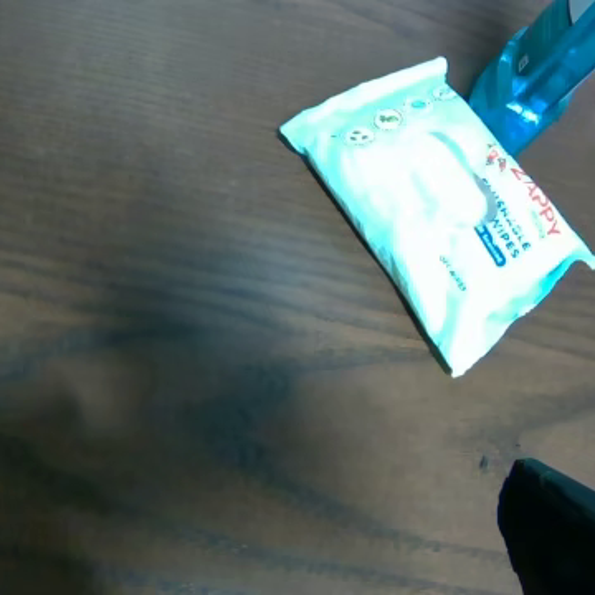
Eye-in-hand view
Q: Looking at the image, how far left or right of the fingertips is the bottle at [582, 30]? A rough figure will do. Spell it out.
A: right by fourteen centimetres
Q: Moving forward 11 centimetres along where it's aimed, does the hand stay short of the bottle at [582, 30]? True or false?
A: true
